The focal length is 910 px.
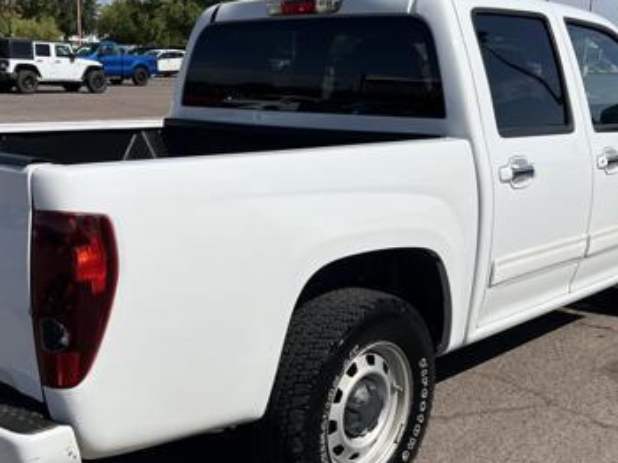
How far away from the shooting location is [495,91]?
4.10m

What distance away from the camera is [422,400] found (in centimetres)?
362

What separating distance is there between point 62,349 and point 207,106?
275 centimetres

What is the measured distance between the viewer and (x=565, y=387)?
195 inches

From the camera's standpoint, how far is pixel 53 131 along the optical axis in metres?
4.66

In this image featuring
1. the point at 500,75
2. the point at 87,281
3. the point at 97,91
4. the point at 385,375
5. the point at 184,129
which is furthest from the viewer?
the point at 97,91

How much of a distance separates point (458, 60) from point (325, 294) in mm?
1301

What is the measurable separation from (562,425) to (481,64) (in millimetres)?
1785

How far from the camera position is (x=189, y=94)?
16.9ft

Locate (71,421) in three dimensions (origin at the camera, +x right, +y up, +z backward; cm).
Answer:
(-67, -54, -251)

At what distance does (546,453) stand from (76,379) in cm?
244

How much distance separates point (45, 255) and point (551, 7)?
10.5 ft

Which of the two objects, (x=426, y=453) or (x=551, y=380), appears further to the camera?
(x=551, y=380)

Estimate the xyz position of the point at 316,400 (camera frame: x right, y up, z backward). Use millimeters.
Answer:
(27, -577, -3071)

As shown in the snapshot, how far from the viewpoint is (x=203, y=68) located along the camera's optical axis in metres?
5.08

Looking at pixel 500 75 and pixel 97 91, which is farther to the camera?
pixel 97 91

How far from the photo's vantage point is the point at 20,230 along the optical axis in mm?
2473

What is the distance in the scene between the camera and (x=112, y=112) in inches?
927

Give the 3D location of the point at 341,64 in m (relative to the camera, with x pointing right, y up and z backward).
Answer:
(0.15, 0.79, -4.43)

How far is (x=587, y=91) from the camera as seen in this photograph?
4.75 metres

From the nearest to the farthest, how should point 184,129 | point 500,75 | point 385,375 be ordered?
point 385,375
point 500,75
point 184,129

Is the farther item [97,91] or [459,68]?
[97,91]

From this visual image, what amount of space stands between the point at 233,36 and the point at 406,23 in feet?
3.78
